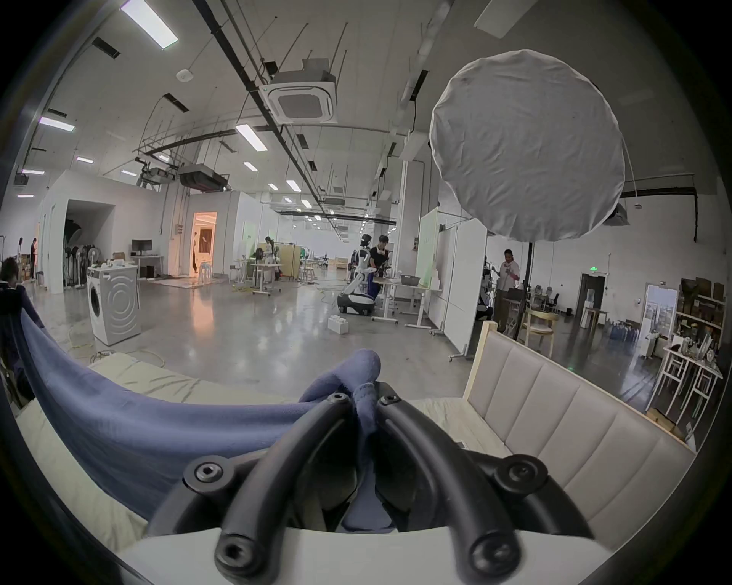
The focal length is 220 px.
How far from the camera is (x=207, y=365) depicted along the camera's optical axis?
1.605 meters

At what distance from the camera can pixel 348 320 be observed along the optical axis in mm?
3704

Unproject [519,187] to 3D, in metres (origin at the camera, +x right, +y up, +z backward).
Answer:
(0.612, 0.422, -0.657)

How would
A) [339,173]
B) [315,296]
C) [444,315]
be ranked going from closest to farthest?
[444,315] → [315,296] → [339,173]

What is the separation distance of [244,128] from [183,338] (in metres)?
3.710

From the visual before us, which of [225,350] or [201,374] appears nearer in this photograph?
[201,374]

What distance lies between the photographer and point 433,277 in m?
3.509

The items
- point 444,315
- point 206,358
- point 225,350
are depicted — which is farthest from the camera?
point 444,315

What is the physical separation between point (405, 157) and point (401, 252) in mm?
2387

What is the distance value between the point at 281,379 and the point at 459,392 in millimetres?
1592

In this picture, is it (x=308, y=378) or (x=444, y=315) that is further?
(x=444, y=315)

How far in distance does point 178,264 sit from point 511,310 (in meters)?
9.241

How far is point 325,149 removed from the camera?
19.042 feet

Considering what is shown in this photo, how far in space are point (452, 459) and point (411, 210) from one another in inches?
235.77

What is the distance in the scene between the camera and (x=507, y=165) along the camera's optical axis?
627 mm

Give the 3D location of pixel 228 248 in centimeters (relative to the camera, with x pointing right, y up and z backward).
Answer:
(-434.6, 139.5, -583.1)

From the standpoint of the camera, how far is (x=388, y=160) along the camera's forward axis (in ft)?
19.469

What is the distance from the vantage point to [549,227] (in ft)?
2.224

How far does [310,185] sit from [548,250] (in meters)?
8.834

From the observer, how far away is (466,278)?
2607mm

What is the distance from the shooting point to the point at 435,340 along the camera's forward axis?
3106 millimetres

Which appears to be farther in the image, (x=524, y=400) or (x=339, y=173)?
(x=339, y=173)

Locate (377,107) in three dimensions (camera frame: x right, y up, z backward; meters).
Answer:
(0.272, 4.491, -3.994)
